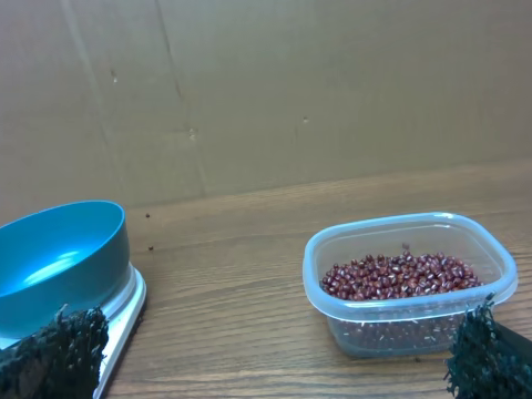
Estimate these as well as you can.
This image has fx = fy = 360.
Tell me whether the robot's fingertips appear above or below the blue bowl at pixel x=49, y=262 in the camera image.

below

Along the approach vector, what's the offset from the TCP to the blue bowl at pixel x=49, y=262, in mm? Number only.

272

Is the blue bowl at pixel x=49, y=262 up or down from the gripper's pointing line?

down

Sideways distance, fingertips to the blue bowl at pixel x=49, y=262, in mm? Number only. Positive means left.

274

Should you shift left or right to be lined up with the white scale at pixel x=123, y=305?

left

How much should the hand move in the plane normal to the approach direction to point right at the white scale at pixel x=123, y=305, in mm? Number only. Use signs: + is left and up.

164, -178

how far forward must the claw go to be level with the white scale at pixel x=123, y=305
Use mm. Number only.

211

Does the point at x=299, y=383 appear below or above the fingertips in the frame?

below

